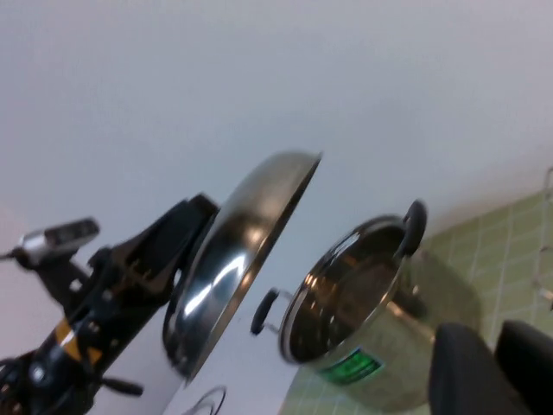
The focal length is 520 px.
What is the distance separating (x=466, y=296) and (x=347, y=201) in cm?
27.3

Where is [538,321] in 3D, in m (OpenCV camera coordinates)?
(0.261, 0.101, 0.523)

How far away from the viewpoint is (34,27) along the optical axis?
2.559 feet

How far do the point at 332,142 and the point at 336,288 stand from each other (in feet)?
0.68

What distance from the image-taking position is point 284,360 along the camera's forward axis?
0.62 m

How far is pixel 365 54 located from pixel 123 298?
41.0cm

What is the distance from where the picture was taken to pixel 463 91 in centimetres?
61.4

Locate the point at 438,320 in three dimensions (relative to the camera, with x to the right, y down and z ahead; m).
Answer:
(0.173, 0.108, 0.558)

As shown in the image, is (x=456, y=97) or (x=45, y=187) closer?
(x=456, y=97)

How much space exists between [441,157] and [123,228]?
2.112ft

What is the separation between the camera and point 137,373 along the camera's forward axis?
1.25m

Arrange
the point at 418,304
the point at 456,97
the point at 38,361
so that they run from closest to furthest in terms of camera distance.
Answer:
1. the point at 38,361
2. the point at 418,304
3. the point at 456,97

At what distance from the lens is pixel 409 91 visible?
63.9 cm

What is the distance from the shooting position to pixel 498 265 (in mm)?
632

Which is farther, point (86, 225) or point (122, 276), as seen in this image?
point (86, 225)

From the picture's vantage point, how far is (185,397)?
1.24 meters

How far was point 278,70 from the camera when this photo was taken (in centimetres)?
68.8
